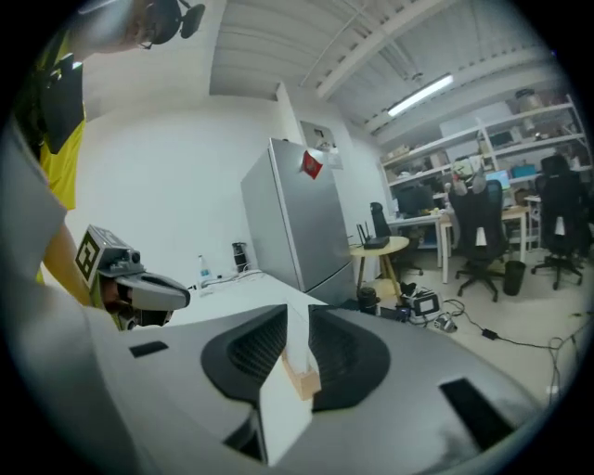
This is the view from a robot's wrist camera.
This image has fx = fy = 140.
[request] Point (220, 207) is how far from the camera?
[reply] Roughly 108 centimeters
[request] Point (402, 141) is how far from the camera?
[reply] Roughly 240 centimeters
[request] Point (380, 121) is how far from the camera?
[reply] Roughly 210 centimeters
[request] Point (278, 219) is how far from the camera?
[reply] Roughly 73 centimeters
[request] Point (409, 168) is how far from the camera?
[reply] Roughly 231 centimeters
